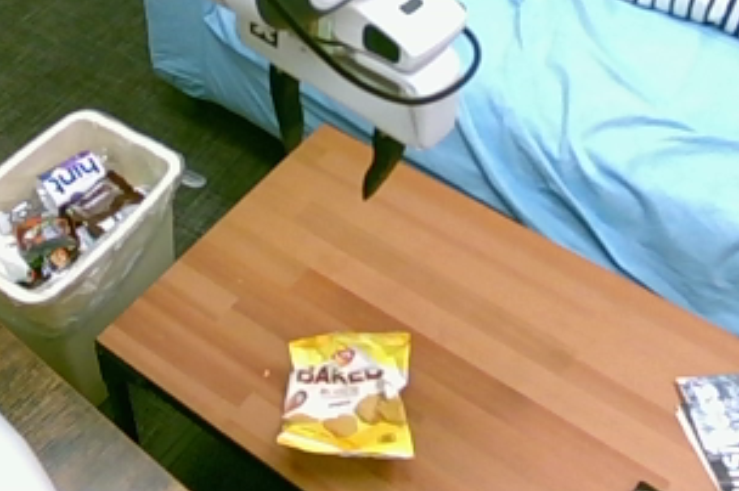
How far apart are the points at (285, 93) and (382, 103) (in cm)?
11.9
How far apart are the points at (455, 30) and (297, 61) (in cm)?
14.0
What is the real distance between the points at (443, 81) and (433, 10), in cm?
5.0
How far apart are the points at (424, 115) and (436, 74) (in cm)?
3.1
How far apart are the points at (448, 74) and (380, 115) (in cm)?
6.6
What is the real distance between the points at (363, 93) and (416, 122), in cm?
5.2
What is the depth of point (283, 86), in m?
0.80
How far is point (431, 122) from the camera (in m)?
0.69
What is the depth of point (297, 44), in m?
0.75
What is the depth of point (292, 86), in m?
0.79
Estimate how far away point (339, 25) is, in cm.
66.6
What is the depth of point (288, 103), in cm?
81.1
